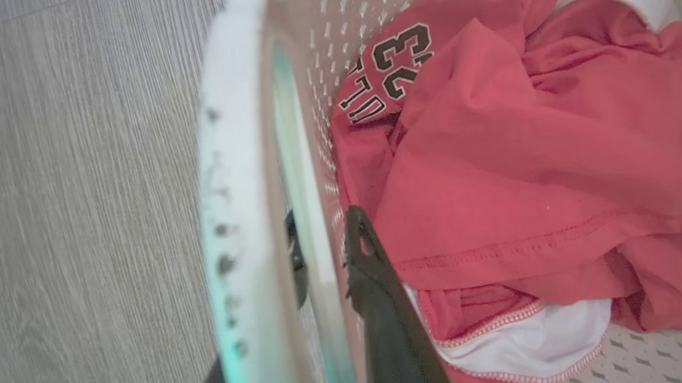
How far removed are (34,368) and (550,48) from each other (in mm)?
405

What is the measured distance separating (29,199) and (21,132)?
1.89 inches

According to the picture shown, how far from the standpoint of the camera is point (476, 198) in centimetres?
13.8

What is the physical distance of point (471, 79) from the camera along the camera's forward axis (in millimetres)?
121

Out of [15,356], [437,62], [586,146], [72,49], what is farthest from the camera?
[15,356]

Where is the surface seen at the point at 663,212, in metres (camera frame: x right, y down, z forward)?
(0.135, 0.009, 0.130)

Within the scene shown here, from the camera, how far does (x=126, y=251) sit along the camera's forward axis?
222 millimetres

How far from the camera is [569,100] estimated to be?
146 millimetres

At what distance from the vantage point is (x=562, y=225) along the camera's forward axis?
0.135 metres

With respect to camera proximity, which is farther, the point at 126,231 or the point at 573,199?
the point at 126,231

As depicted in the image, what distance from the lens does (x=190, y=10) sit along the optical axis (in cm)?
20.7

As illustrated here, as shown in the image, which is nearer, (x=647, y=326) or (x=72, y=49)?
(x=647, y=326)

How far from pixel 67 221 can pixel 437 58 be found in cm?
26.3

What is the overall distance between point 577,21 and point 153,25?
10.18 inches

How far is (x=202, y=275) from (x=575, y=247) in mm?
220

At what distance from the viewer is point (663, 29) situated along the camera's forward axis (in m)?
0.158

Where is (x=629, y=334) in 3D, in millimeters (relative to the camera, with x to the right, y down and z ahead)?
(150, 75, 165)

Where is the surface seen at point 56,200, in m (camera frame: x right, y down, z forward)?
(-0.201, 0.006, 0.217)

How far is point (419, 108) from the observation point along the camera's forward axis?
15.0 centimetres

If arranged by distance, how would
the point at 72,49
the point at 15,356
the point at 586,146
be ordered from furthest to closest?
the point at 15,356, the point at 72,49, the point at 586,146

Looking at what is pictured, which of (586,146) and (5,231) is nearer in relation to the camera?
(586,146)

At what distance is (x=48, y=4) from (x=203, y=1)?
0.362 ft

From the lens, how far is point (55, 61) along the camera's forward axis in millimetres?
208
